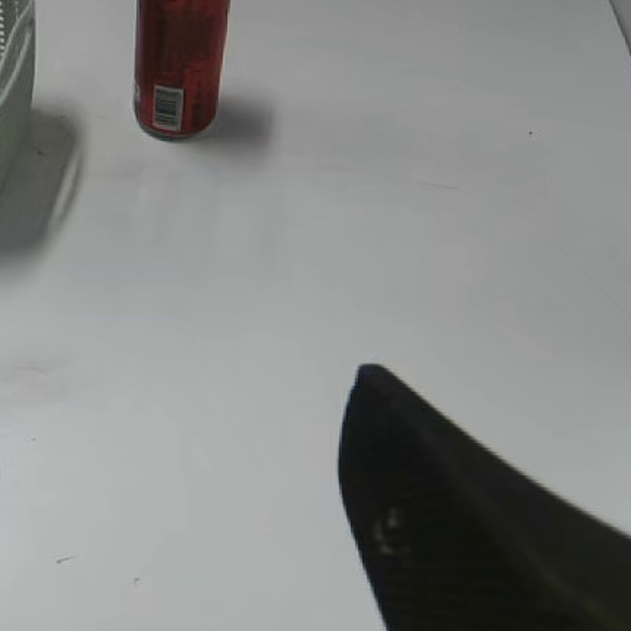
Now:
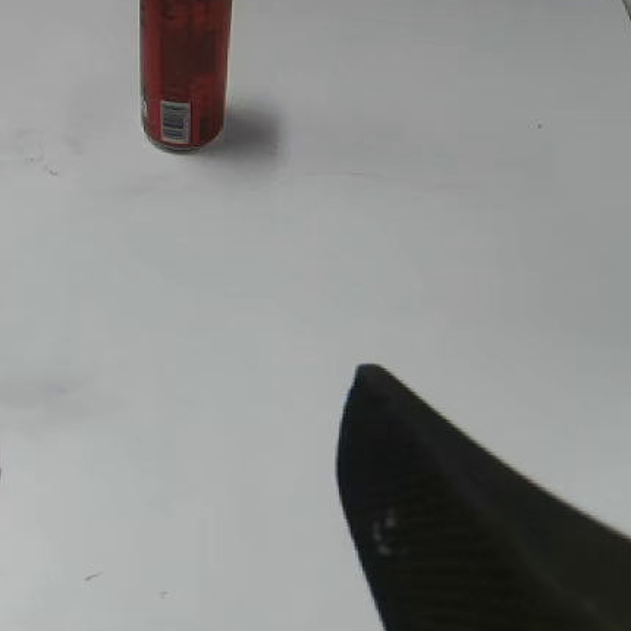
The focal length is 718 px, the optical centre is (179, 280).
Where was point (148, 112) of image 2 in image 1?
[141, 96]
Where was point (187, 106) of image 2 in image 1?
[180, 92]
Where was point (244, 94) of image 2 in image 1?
[238, 84]
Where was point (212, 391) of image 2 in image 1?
[194, 377]
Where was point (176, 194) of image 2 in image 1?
[166, 181]
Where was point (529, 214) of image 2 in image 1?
[517, 218]
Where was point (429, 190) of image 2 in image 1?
[419, 188]
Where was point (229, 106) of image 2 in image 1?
[222, 95]
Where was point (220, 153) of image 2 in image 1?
[212, 142]
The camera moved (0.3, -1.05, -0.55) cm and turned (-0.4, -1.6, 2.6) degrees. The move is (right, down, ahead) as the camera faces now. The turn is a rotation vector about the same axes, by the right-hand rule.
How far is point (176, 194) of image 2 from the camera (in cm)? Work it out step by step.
Same point in image 1: (166, 181)
Lens distortion: small
Corrected for the turn = (166, 181) rotated by (0.4, 1.6, -2.6) degrees = (181, 176)
Parallax in y = 176 − 194 = -18 px
Pixels from centre = 176 − 280 = -104 px
Depth = (focal length × move down − pixels from centre × move ahead) ÷ parallax = (718 × (-1.05) − (-104) × (-0.55)) ÷ (-18) = (-753.9 − 57.2) ÷ (-18) = -811.1 ÷ (-18) = 45.1 cm
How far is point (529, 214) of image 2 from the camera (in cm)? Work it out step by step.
Same point in image 1: (517, 218)
Lens distortion: small
Corrected for the turn = (517, 218) rotated by (0.4, 1.6, -2.6) degrees = (539, 196)
Parallax in y = 196 − 214 = -18 px
Pixels from centre = 196 − 280 = -84 px
Depth = (focal length × move down − pixels from centre × move ahead) ÷ parallax = (718 × (-1.05) − (-84) × (-0.55)) ÷ (-18) = (-753.9 − 46.2) ÷ (-18) = -800.1 ÷ (-18) = 44.5 cm
